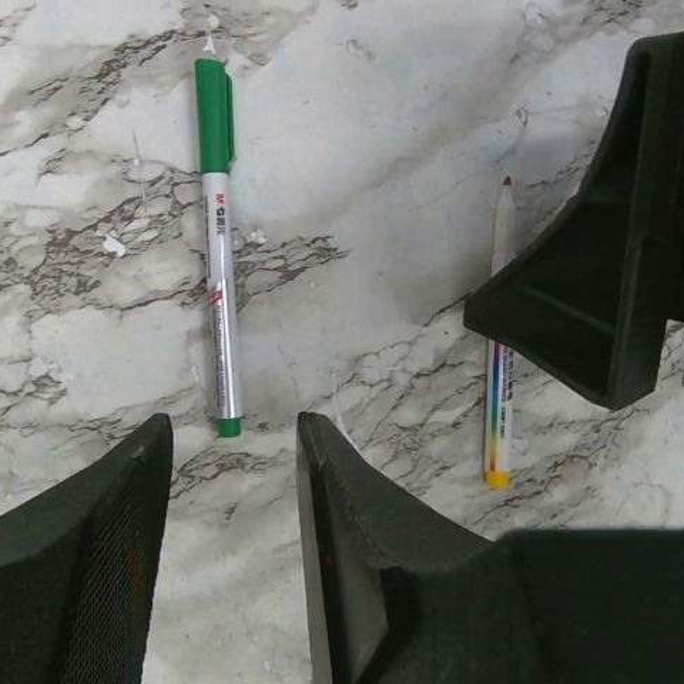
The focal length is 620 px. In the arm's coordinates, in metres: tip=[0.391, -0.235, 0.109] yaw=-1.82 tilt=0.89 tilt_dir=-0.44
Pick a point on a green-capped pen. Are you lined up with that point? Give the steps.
Green-capped pen: pixel (215, 99)
Where the gripper would land if it went straight down: (188, 396)
Error right in the picture: about 0.008 m
Error up in the picture: about 0.111 m
Picture right, in the arm's axes = (cos(yaw), sin(yaw)) = (cos(-1.82), sin(-1.82)) = (-0.247, -0.969)
Picture up, in the arm's axes = (-sin(yaw), cos(yaw)) = (0.969, -0.247)
Move = error right * picture right + error up * picture up = 0.008 * (-0.247, -0.969) + 0.111 * (0.969, -0.247) = (0.106, -0.035) m
Goal = tip + move = (0.391, -0.235) + (0.106, -0.035) = (0.497, -0.270) m
Length of the move = sqrt(0.106^2 + (-0.035)^2) = 0.112 m
Lined up (within 0.02 m)? 0.112 >= 0.02, so no
